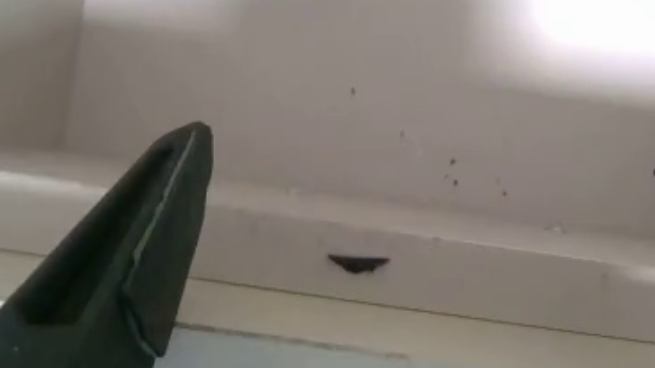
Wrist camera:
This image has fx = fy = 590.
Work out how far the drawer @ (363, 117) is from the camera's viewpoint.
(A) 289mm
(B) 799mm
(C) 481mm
(A) 289mm
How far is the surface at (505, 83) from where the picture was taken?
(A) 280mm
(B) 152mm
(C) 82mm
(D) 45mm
(A) 280mm
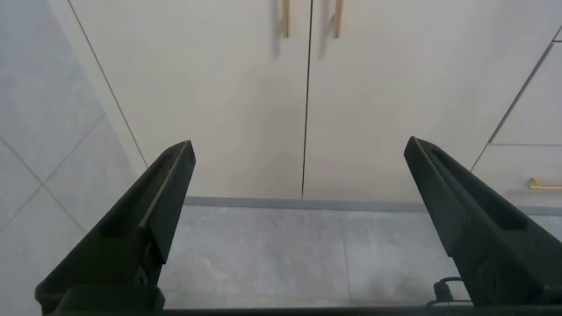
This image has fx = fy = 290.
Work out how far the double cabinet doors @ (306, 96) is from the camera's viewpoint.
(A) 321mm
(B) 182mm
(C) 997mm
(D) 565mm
(D) 565mm
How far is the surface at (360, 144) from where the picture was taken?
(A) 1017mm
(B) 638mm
(B) 638mm
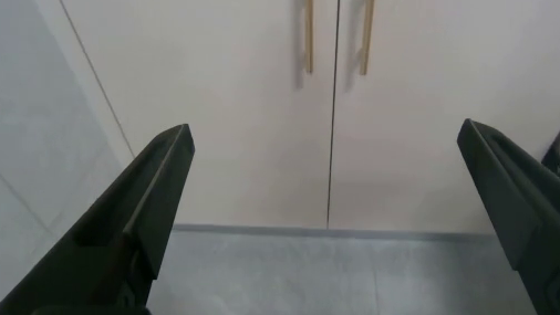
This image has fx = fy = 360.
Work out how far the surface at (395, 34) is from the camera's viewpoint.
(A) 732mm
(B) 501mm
(B) 501mm
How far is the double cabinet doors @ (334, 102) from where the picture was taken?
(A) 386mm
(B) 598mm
(B) 598mm
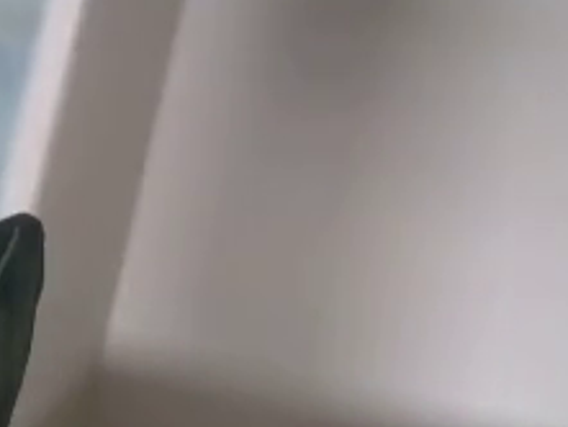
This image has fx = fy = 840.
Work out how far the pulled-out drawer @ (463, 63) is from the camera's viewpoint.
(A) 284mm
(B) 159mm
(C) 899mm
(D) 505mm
(D) 505mm
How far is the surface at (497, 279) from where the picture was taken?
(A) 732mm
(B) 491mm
(B) 491mm
